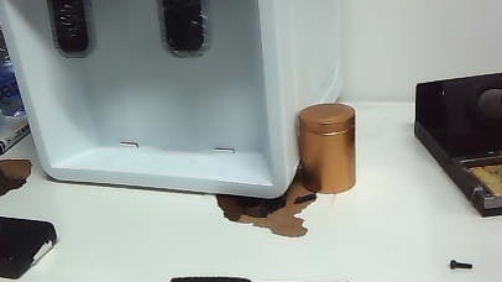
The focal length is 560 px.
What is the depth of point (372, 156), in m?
0.519
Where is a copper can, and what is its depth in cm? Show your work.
Location: (325, 135)
Endpoints: (325, 104), (328, 192)
Apparent span = √((328 − 325)² + (192 − 104)²) = 88 px
Actual span ≈ 7.4 cm
Distance from the camera = focal length × actual span / apparent span = 560 × 7.4 / 88 = 47.1 cm
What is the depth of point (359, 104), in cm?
64.0
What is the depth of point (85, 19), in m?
0.461
